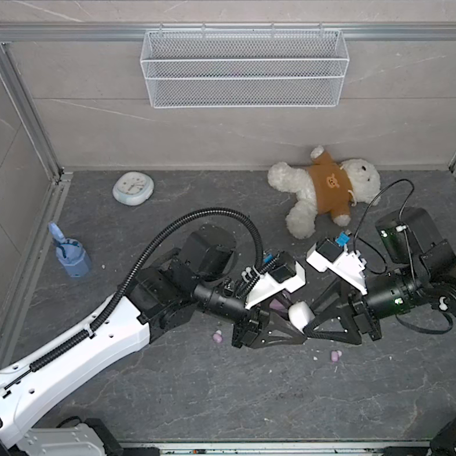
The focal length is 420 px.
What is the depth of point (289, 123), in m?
1.137
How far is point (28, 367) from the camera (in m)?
0.439
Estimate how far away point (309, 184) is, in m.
1.085
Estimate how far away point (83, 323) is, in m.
0.491
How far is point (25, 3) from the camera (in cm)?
90.3
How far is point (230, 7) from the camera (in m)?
0.912
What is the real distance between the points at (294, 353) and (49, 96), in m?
0.863
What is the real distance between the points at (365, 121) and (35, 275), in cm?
93.9
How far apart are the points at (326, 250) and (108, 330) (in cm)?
29.6
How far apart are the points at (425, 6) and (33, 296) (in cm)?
109.0
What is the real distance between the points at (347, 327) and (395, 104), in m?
0.738
